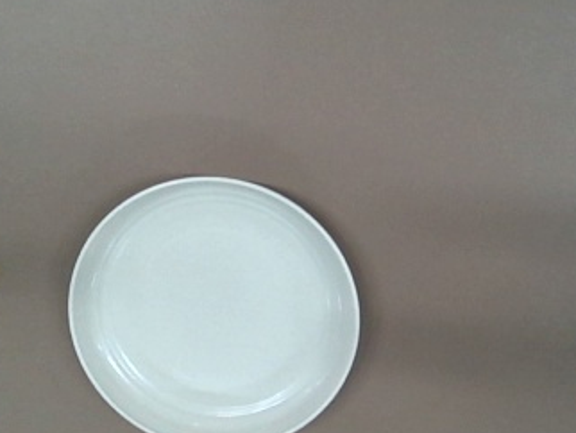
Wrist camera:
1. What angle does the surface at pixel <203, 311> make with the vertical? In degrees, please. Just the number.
89
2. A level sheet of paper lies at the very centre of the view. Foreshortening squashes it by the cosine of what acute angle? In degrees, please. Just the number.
13
